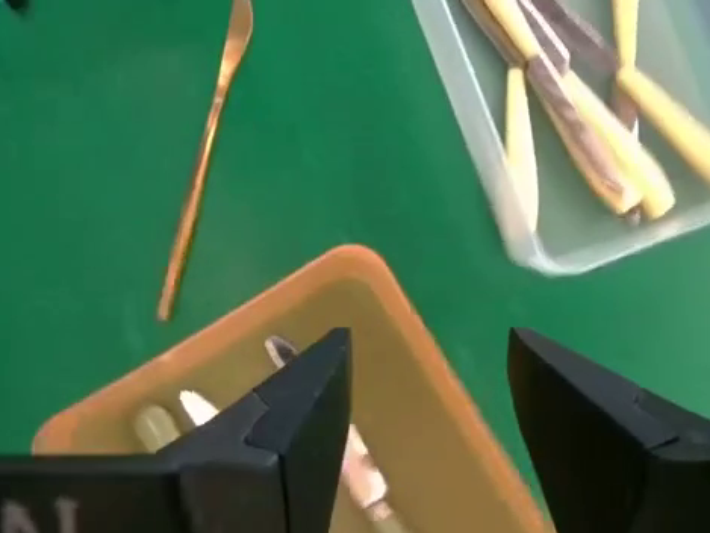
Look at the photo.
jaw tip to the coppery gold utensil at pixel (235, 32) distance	294 mm
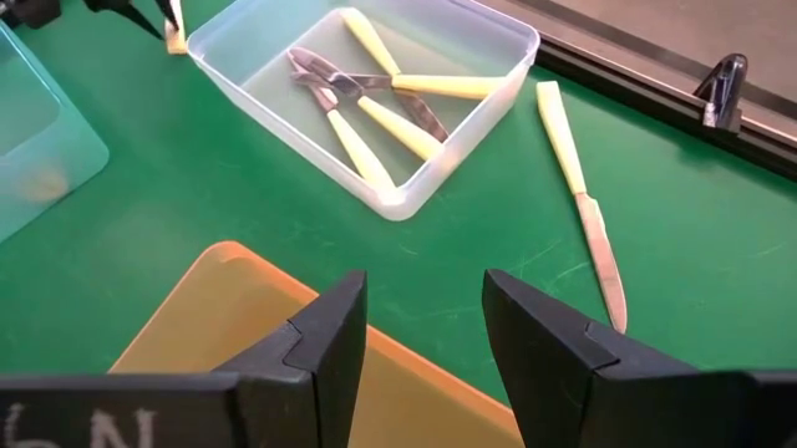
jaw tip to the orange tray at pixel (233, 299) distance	251 mm
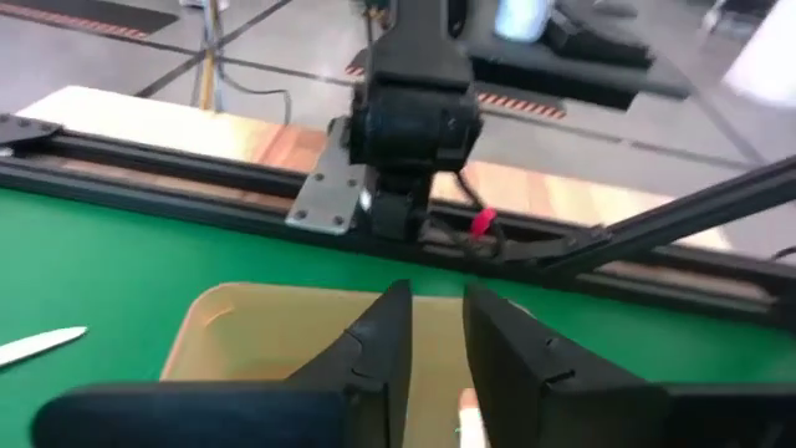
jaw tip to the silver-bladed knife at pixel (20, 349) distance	271 mm
